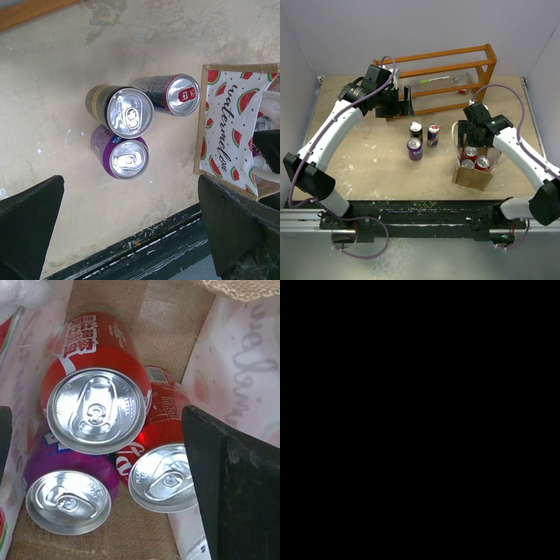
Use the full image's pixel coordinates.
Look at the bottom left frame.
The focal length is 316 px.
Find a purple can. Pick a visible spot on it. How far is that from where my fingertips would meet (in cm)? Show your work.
Where the fingertips would meet: pixel (96, 412), depth: about 15.0 cm
Purple can: pixel (70, 501), depth: about 19.6 cm
Forward = object depth - fingertip depth = 19.6 - 15.0 = 4.6 cm
Right of the fingertips: about -1.6 cm
Down from the fingertips: about 6.1 cm
Distance = sqrt(forward^2 + right^2 + down^2) = sqrt(4.6^2 + (-1.6)^2 + 6.1^2) = 7.8 cm
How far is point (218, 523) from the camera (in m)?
0.104
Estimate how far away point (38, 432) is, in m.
0.241
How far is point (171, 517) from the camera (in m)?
0.245
